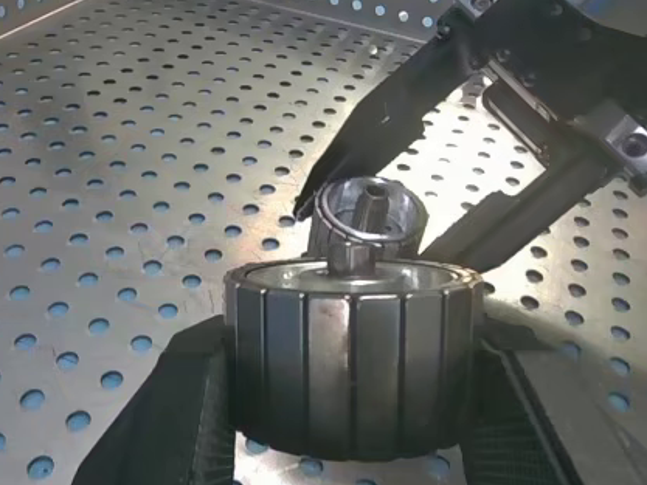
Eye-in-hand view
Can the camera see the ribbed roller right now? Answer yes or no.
Yes.

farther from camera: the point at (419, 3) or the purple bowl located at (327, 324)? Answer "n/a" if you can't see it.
n/a

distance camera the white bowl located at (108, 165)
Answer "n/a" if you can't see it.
n/a

